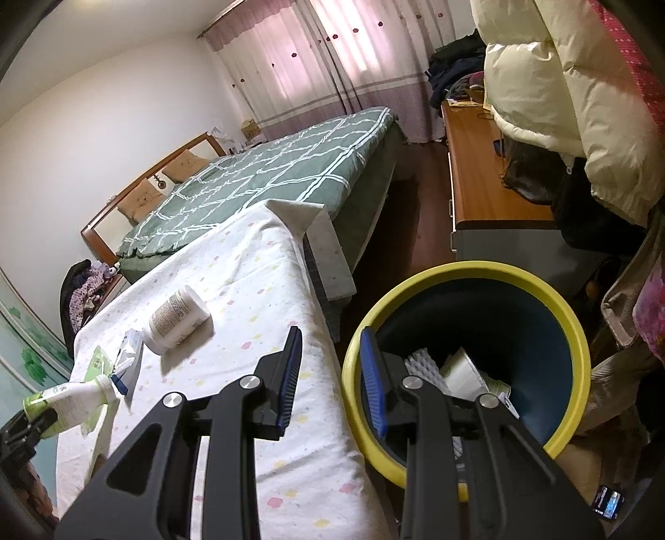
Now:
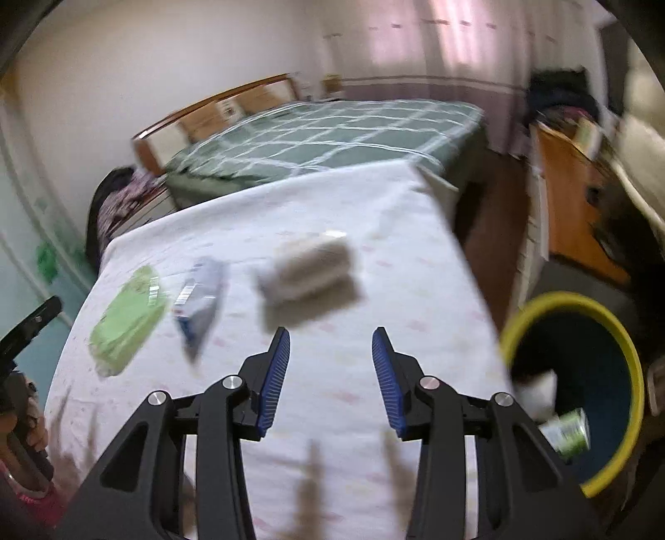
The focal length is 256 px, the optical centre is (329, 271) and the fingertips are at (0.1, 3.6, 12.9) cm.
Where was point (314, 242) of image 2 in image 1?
[168, 303]
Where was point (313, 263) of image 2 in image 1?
[171, 318]
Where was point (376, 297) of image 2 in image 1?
[222, 330]
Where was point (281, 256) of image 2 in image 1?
[153, 318]
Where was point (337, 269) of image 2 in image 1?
[191, 317]
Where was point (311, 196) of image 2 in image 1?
[193, 261]
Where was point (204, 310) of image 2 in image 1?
[128, 368]
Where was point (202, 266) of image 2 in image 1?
[127, 337]
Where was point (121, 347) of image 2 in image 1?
[92, 410]
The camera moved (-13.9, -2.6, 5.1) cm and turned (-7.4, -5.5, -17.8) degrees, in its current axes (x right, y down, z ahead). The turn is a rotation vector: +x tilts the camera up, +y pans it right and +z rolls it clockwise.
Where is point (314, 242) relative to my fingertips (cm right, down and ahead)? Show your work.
Match in image 1: (168, 303)
Lens distortion: too large to triangulate
Depth by eye ≈ 20.8 cm
Right of the camera = (x - centre x) × depth / focal length = (314 - 329) × 20.8 / 256 = -1.2 cm
Down from the camera = (y - centre y) × depth / focal length = (242 - 271) × 20.8 / 256 = -2.4 cm
Offset = (right, down, depth) - fingertips = (-1.2, -2.4, 20.8) - (0.1, 3.6, 12.9) = (-1.3, -6.0, 7.9) cm
Between the fingers? no
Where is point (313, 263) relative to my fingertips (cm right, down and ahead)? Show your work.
Match in image 1: (171, 318)
Lens distortion: too large to triangulate
Depth by eye ≈ 20.4 cm
Right of the camera = (x - centre x) × depth / focal length = (313 - 329) × 20.4 / 256 = -1.3 cm
Down from the camera = (y - centre y) × depth / focal length = (263 - 271) × 20.4 / 256 = -0.6 cm
Offset = (right, down, depth) - fingertips = (-1.3, -0.6, 20.4) - (0.1, 3.6, 12.9) = (-1.4, -4.2, 7.5) cm
Between the fingers? no
